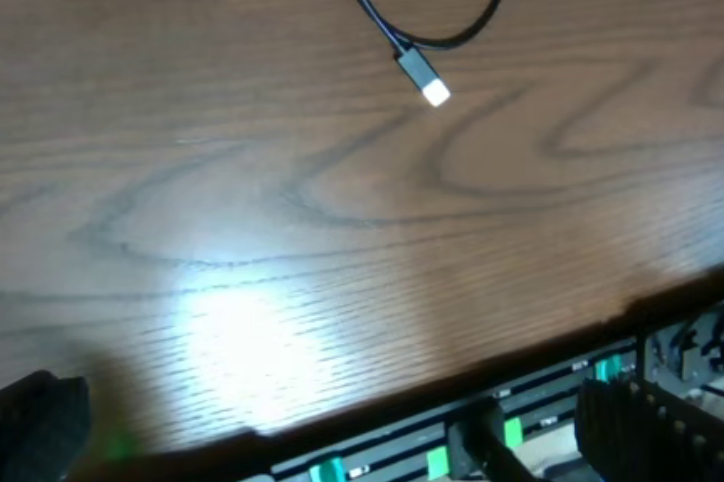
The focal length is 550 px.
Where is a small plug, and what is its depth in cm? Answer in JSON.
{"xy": [412, 61], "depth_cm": 33.6}
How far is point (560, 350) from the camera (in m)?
0.436
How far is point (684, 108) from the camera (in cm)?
41.9
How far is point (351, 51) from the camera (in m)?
0.328
